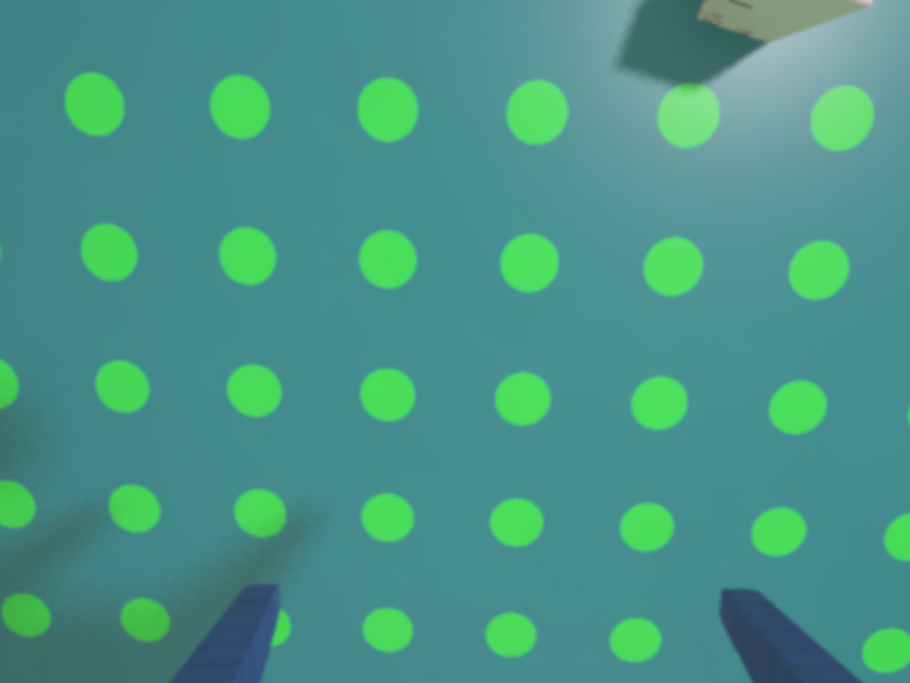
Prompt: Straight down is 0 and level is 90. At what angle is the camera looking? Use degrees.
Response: 13

